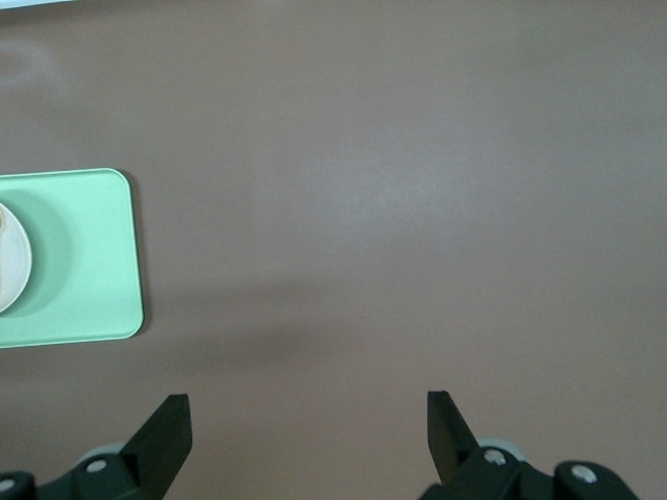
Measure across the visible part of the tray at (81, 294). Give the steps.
Real size ≈ 26.5 cm
Edge pixels: (60, 172), (72, 341)
Apparent size = √((72 - 60)² + (341 - 172)²) = 169 px
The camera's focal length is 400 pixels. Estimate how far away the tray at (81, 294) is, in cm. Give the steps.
Depth = focal length · real size / apparent size = 400 · 26.5 / 169 = 62.7 cm
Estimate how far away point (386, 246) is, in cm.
62.9
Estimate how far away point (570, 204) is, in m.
0.63
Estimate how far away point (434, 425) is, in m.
0.14
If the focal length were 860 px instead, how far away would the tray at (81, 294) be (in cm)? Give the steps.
Depth = focal length · real size / apparent size = 860 · 26.5 / 169 = 134.9 cm
